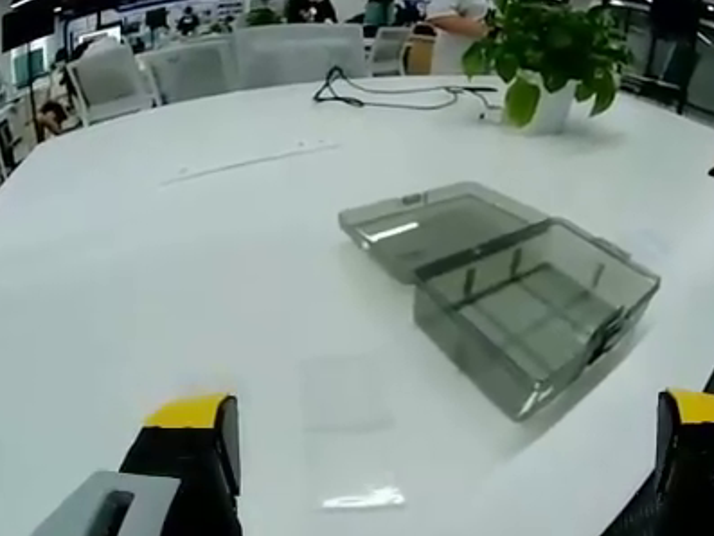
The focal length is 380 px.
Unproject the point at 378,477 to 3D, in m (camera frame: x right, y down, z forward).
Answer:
(0.006, 0.111, 0.179)

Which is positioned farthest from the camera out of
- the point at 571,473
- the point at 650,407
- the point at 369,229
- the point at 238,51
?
the point at 238,51

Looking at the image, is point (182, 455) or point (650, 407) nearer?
point (182, 455)

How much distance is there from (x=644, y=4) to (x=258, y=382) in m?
5.93

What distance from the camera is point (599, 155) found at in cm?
57.7

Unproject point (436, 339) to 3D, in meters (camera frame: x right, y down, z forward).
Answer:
(0.052, 0.048, 0.247)

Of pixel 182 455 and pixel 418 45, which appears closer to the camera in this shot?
pixel 182 455

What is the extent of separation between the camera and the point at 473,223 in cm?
33.1

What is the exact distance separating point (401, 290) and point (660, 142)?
0.91 metres

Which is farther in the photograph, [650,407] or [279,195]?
[279,195]

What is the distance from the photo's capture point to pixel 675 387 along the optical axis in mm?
191

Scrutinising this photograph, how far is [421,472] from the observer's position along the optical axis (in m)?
0.18

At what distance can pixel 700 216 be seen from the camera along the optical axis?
0.39 meters

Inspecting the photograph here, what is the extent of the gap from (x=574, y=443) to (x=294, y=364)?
7.13 inches

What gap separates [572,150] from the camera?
1.947ft

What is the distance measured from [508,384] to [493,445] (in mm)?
38

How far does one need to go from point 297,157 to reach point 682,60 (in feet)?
6.74

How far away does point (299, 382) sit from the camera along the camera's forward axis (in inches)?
9.13

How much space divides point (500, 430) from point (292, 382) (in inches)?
5.10

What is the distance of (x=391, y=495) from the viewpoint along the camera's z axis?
17.0 cm

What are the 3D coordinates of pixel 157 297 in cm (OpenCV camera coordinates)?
(-17.4, 2.8, 29.5)

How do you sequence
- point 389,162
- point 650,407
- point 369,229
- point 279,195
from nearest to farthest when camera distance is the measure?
point 650,407, point 369,229, point 279,195, point 389,162

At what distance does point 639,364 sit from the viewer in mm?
215
